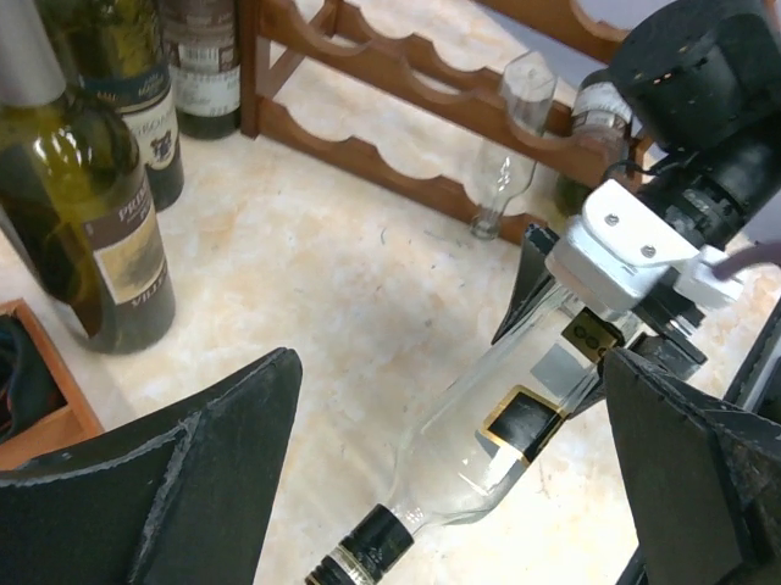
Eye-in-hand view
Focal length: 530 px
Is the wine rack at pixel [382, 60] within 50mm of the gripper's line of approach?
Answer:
No
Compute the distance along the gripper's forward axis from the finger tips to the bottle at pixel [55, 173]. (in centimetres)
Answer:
Around 11.7cm forward.
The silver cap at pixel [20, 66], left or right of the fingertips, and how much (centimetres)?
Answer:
It's 17.4cm to the left.
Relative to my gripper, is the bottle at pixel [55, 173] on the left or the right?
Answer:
I'm going with left.
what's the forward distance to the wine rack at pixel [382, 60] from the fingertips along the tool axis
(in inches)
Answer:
13.5in.
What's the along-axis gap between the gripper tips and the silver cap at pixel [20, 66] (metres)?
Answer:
Approx. 0.124m.
